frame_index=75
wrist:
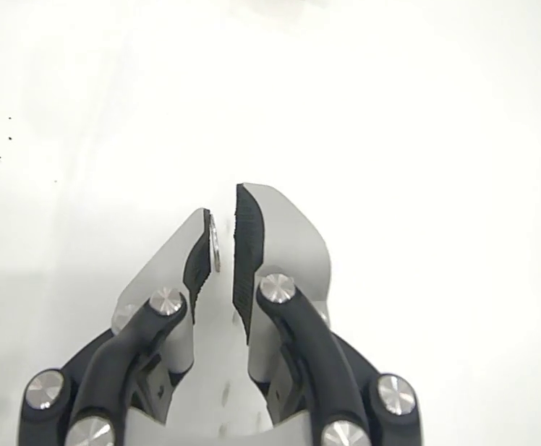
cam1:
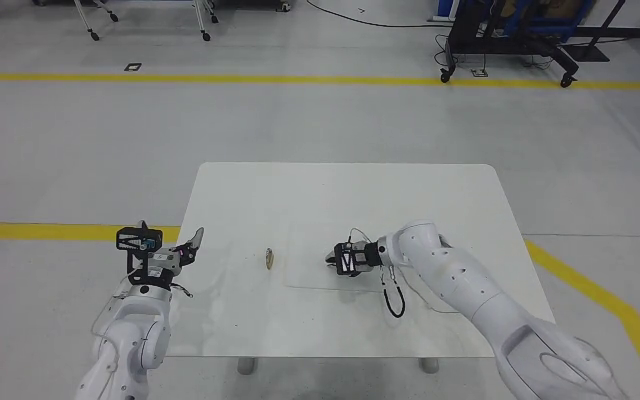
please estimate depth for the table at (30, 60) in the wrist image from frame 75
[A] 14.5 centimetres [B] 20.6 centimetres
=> A
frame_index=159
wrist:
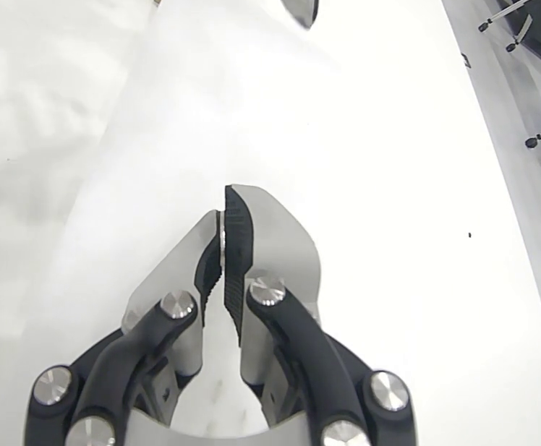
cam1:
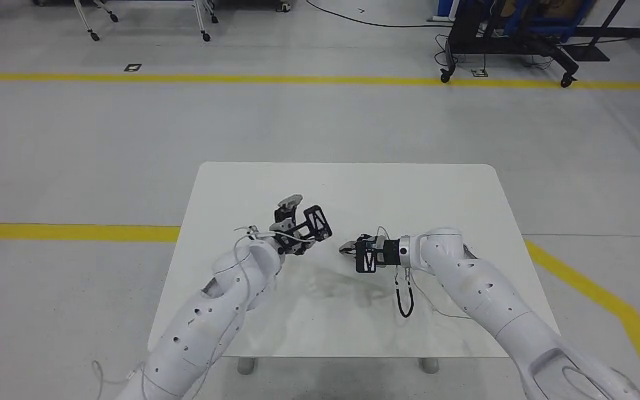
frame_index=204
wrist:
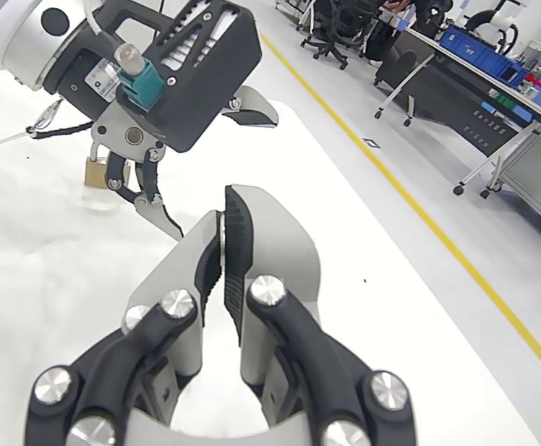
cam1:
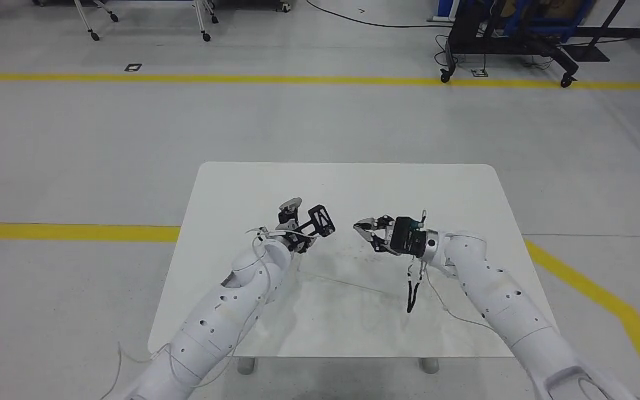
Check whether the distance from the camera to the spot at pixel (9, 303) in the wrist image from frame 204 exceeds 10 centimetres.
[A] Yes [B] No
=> A
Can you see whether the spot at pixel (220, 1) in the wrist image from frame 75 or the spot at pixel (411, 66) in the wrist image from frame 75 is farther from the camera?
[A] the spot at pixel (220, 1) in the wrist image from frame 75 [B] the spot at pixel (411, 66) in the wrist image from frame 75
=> B
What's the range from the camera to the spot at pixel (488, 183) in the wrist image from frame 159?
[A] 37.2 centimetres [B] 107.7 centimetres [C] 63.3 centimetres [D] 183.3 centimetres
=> A
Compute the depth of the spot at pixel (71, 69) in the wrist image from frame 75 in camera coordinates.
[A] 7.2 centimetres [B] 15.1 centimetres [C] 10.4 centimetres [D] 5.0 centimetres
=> B
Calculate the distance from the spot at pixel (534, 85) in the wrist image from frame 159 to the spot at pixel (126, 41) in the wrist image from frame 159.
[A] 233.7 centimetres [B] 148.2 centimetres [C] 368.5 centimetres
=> C
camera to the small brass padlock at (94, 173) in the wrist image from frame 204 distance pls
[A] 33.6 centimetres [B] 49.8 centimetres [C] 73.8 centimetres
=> A
